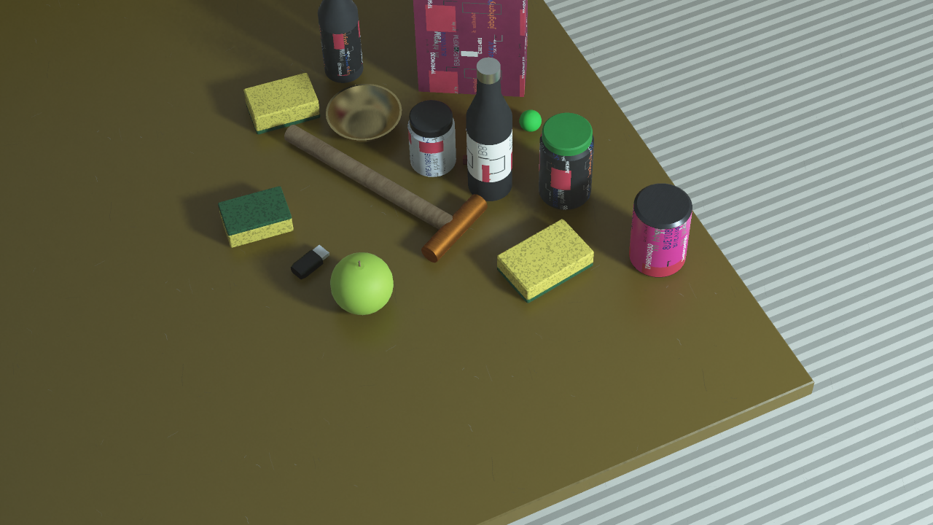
> How far would I have to move to get from the bowl @ (x=364, y=112) to the sponge @ (x=544, y=260) in a straight line in m?
approx. 0.38 metres
> How far into the scene is the spot at pixel (x=510, y=253), counting from the camera in m?
approx. 2.22 metres
> Distance from camera to the spot at pixel (x=474, y=42): does it exceed 5.7 metres? Write 1 for yes and 0 for no.
0
> Give me the range from the camera to the sponge @ (x=544, y=260). Give it in m.
approx. 2.21 metres
> Out of the spot at pixel (x=638, y=120) and the spot at pixel (x=560, y=238), which is closer in?
the spot at pixel (x=560, y=238)
